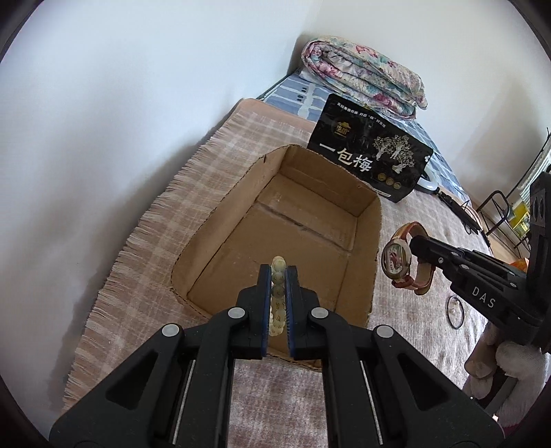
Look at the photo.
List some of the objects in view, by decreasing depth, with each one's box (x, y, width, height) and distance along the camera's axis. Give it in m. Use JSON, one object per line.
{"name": "floral folded quilt", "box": [301, 36, 126, 84], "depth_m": 0.864}
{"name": "black snack bag", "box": [307, 94, 126, 108], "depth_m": 0.352}
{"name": "brown cardboard box", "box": [172, 145, 209, 181], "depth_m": 0.314}

